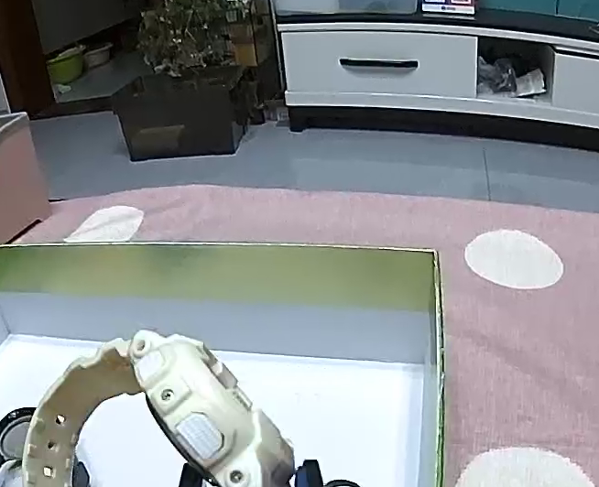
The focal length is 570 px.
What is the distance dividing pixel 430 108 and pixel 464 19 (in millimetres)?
306

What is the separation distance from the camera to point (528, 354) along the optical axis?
29.8 centimetres

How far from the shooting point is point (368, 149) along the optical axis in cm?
168.3

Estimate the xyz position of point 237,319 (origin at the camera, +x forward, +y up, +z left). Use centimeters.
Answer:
(29.8, -4.0, 3.3)

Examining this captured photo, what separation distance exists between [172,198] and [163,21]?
1.546 m

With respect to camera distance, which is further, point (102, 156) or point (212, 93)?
point (102, 156)

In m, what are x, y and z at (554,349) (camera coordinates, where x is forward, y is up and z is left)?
(0.300, -0.056, -0.149)

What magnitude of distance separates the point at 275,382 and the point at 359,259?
0.081m

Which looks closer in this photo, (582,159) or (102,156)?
(582,159)

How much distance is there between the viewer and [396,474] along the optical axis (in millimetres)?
236

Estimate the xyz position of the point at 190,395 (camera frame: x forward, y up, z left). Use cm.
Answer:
(10.5, -2.9, 2.1)

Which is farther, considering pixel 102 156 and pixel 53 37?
pixel 53 37

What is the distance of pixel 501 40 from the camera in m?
1.617

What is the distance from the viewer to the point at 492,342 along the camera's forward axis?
0.309 meters

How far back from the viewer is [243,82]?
1.779m

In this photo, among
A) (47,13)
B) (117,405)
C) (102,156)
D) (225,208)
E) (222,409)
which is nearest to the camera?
(222,409)

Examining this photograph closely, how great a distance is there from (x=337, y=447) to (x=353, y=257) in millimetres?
90

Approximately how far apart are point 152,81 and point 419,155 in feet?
2.966

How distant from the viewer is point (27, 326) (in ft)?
1.092

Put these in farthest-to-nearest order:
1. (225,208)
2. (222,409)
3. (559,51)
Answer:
(559,51) → (225,208) → (222,409)

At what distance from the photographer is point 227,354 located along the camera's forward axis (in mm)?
311

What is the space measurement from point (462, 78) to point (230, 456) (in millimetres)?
1692

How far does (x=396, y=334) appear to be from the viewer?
0.936 feet
